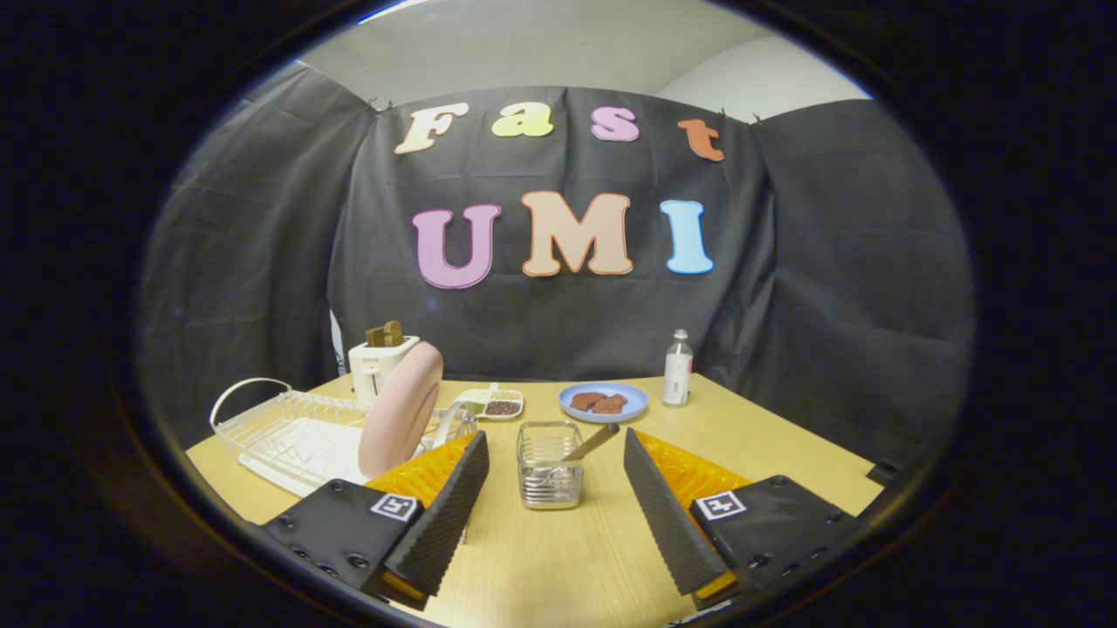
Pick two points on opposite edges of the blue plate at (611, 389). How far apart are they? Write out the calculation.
Real size ≈ 20.3 cm
Edges: (559, 402), (647, 402)
Size in the image = 647 - 559 = 88 px
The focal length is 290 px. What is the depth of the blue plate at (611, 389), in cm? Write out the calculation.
Distance = focal length · real size / size in the image = 290 · 20.3 / 88 = 66.9 cm
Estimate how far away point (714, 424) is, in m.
0.515
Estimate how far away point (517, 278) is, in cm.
87.2
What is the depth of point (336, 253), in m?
0.744
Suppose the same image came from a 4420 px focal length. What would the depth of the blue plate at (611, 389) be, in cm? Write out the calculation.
Distance = focal length · real size / size in the image = 4420 · 20.3 / 88 = 1019.6 cm
